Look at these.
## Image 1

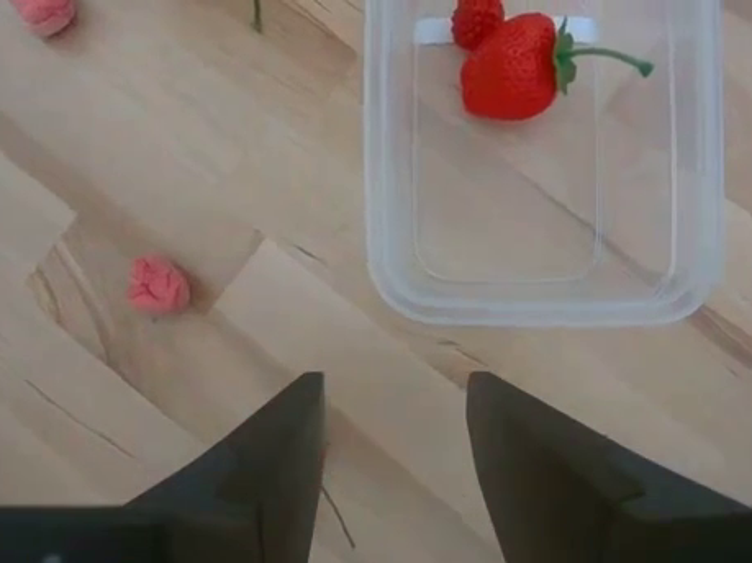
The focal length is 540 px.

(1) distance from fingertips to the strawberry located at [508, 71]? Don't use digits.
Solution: One hundred fifty-six millimetres
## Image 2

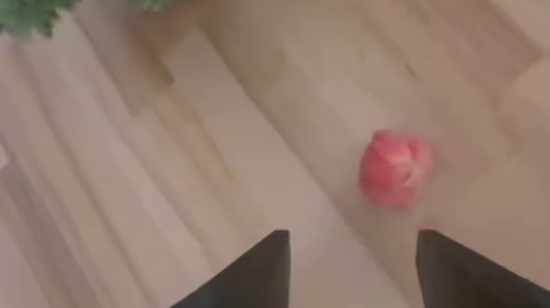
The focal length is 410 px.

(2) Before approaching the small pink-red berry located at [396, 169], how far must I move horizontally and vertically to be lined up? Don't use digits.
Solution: Right sixteen millimetres; up five millimetres
